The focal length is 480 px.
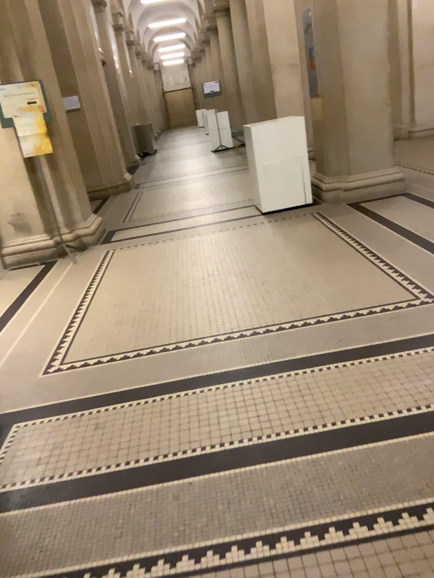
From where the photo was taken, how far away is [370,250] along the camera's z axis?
12.9 ft

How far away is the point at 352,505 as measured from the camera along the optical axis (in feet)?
5.32

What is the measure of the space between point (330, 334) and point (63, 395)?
151 centimetres

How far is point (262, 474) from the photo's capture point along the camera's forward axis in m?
1.83

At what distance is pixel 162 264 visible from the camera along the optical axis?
4.50m

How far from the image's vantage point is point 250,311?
10.6ft

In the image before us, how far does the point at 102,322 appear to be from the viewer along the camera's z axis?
346 centimetres

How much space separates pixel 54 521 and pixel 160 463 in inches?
17.4

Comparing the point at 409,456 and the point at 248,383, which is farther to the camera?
the point at 248,383

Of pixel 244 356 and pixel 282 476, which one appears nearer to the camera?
pixel 282 476

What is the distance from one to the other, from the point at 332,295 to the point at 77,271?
2.68 metres

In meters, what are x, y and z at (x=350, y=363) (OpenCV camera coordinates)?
(0.67, 0.39, 2.44)

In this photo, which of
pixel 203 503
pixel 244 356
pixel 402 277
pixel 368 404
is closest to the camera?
pixel 203 503

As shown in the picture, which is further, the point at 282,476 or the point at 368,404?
the point at 368,404

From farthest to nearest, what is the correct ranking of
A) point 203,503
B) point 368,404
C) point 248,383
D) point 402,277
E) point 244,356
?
point 402,277
point 244,356
point 248,383
point 368,404
point 203,503

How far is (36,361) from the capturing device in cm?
306

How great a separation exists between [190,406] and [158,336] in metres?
0.85

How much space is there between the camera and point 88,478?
6.43 ft

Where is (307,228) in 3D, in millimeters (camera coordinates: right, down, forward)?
(898, -595, 4848)

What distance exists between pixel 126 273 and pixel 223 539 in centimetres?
313

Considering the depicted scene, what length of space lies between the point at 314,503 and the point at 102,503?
790 mm

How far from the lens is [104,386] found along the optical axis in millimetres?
2627

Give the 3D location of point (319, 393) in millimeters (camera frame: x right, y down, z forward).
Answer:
(469, 491, 2248)
